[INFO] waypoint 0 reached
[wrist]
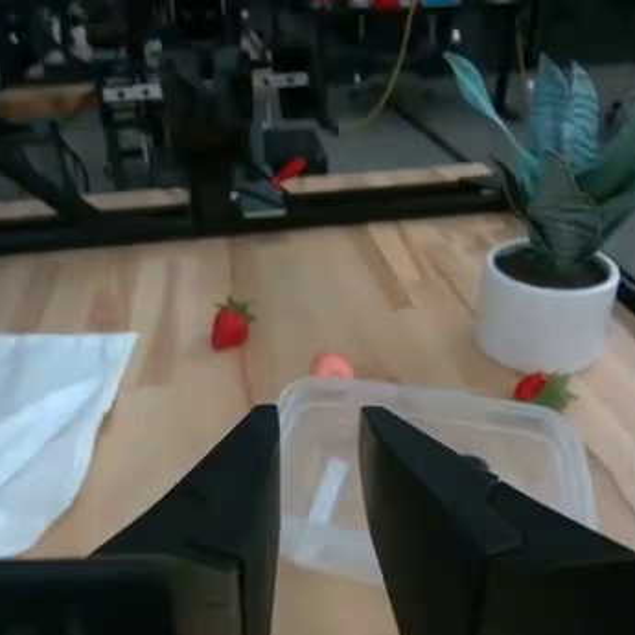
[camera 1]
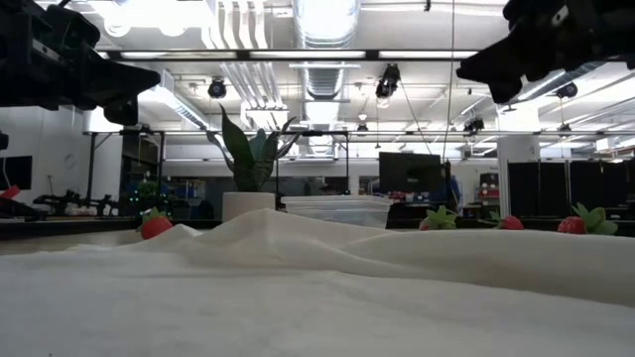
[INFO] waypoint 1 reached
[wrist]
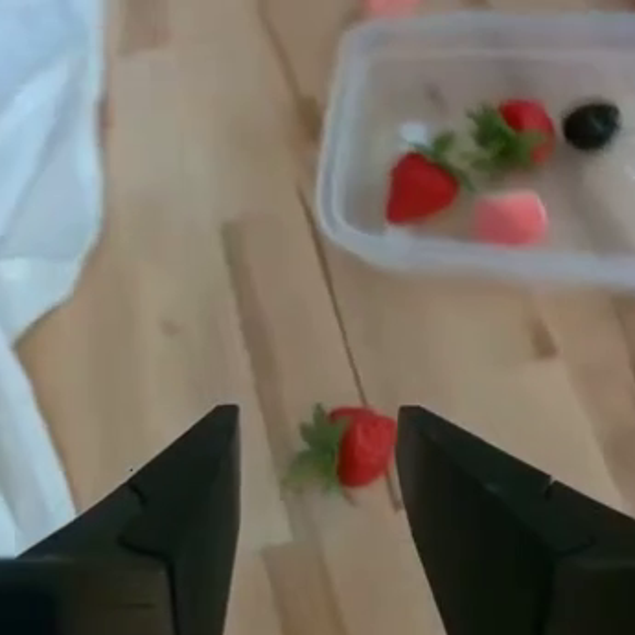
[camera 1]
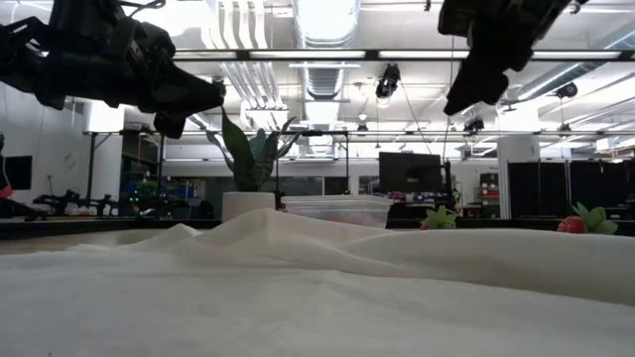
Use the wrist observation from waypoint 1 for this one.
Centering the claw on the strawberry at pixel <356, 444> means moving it 19 mm right and 65 mm down.
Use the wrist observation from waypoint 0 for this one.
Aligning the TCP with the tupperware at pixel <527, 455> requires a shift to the right.
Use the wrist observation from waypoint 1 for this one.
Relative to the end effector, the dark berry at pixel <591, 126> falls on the right.
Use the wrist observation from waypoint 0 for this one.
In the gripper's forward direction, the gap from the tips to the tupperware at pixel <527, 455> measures 210 mm.
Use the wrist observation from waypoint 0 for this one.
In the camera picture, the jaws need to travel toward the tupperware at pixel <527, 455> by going down.
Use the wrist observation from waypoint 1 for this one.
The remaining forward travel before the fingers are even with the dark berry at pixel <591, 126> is 193 mm.
